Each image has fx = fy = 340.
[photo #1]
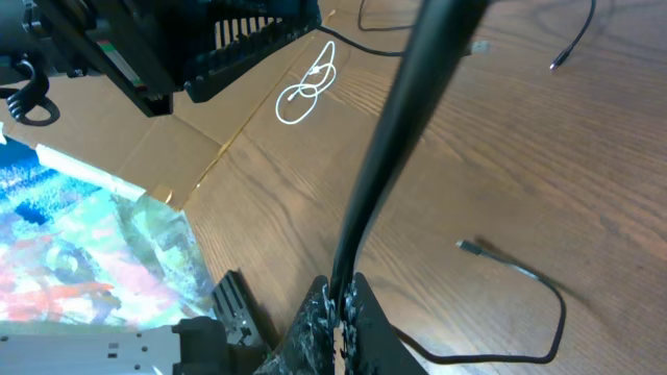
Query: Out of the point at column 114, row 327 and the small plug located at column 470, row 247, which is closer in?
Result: the small plug located at column 470, row 247
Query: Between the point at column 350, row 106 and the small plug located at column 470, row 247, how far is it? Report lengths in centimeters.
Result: 37.1 cm
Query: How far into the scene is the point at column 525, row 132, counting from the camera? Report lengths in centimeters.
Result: 42.8 cm
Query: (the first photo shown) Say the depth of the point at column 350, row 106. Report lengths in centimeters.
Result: 66.7 cm
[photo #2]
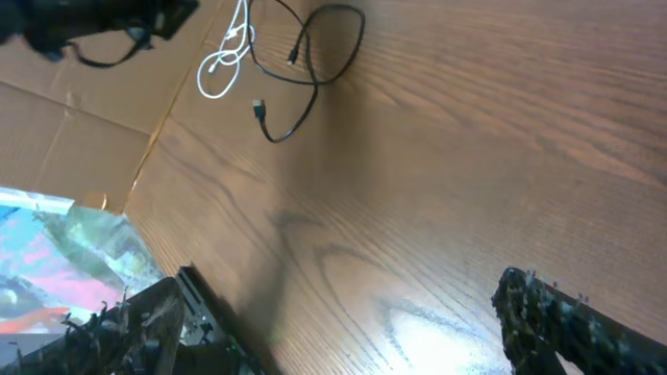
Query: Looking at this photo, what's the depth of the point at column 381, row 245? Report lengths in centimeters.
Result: 39.3 cm
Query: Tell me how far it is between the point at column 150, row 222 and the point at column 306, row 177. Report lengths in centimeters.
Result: 44.1 cm
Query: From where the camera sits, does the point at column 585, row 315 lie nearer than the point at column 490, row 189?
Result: yes
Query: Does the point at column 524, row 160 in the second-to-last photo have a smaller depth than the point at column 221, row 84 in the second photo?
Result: yes
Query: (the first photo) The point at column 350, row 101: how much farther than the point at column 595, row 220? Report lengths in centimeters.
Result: 33.1 cm
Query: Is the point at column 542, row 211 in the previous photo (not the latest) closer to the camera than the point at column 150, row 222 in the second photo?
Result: yes
